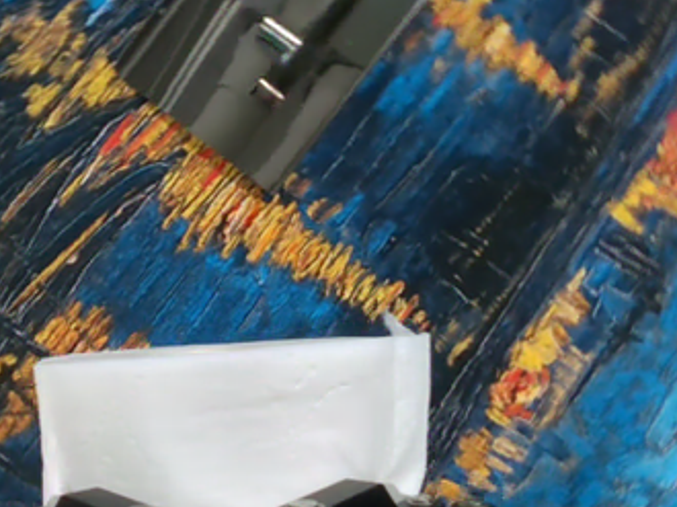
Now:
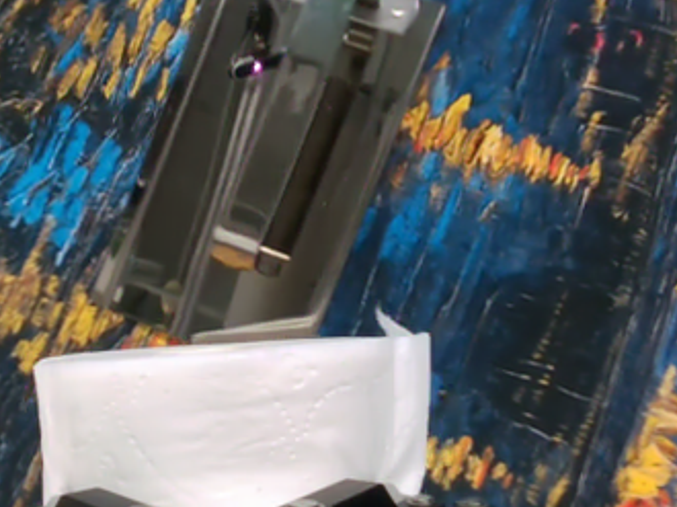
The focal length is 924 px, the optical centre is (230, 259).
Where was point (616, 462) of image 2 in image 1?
[515, 335]
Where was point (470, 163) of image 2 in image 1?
[475, 49]
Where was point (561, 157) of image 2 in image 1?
[549, 67]
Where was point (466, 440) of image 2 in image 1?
[400, 284]
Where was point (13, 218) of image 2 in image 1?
out of view
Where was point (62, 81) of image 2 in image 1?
out of view
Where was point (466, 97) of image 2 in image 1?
out of view
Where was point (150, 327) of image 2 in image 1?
[158, 108]
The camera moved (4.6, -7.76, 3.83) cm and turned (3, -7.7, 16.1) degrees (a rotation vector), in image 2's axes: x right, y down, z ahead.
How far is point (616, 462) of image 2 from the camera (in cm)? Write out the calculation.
In image 1: (515, 335)
Lens distortion: small
Without the rotation = (515, 335) rotated by (-3, 7.7, -16.1) degrees = (675, 284)
Shift in y = 284 - 462 = -178 px
Pixels from centre = 284 - 259 = 25 px
Depth = (focal length * move down - pixels from centre * move ahead) / shift = (924 * (-7.76) - 25 * 3.83) / (-178) = (-7170.24 - 95.75) / (-178) = -7265.99 / (-178) = 40.8 cm
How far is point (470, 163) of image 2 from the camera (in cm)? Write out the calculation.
In image 1: (475, 49)
Lens distortion: small
Without the rotation = (475, 49) rotated by (-3, 7.7, -16.1) degrees = (543, 12)
Shift in y = 12 - 163 = -151 px
Pixels from centre = 12 - 259 = -247 px
Depth = (focal length * move down - pixels from centre * move ahead) / shift = (924 * (-7.76) - (-247) * 3.83) / (-151) = (-7170.24 - (-946.01)) / (-151) = -6224.23 / (-151) = 41.2 cm
